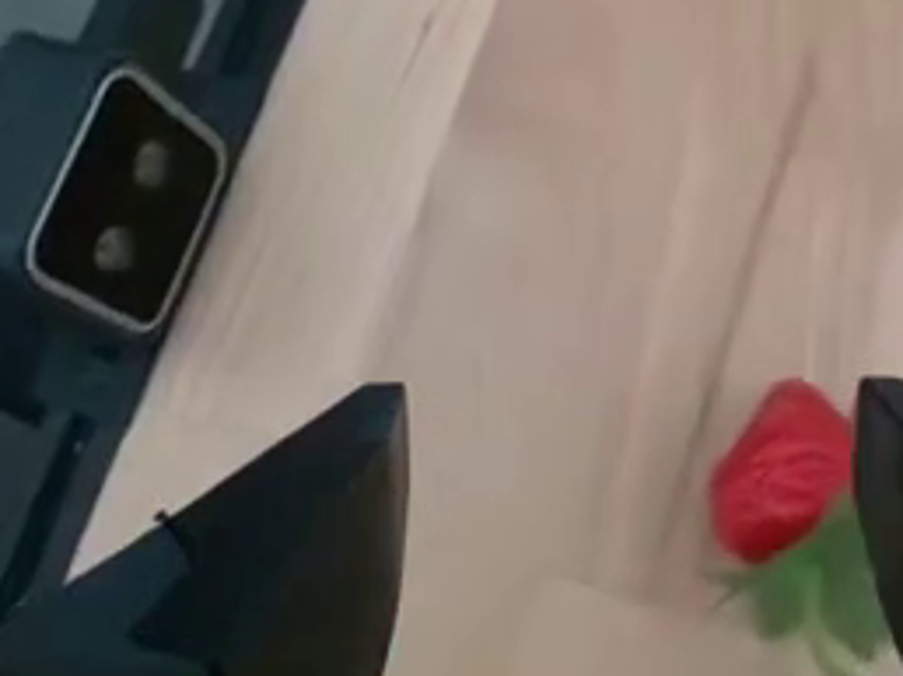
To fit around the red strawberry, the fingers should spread 1.8 cm.
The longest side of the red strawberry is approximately 3.0 cm.
